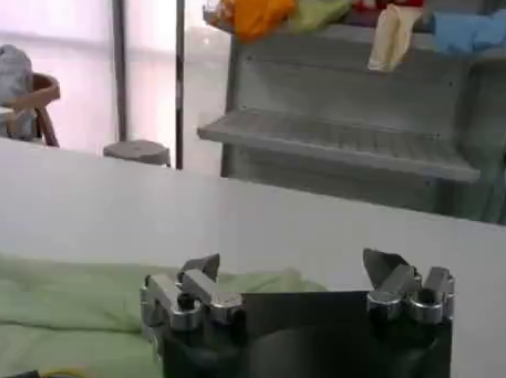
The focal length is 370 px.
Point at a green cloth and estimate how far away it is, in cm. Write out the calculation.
Position in the image: (317, 12)
Endpoints: (291, 14), (343, 14)
Apparent span = 343 - 291 = 52 px
Physical span ~ 14.8 cm
Depth = focal length * physical span / apparent span = 370 * 14.8 / 52 = 105.3 cm
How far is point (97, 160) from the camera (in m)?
0.68
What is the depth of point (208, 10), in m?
1.10
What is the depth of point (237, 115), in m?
1.44
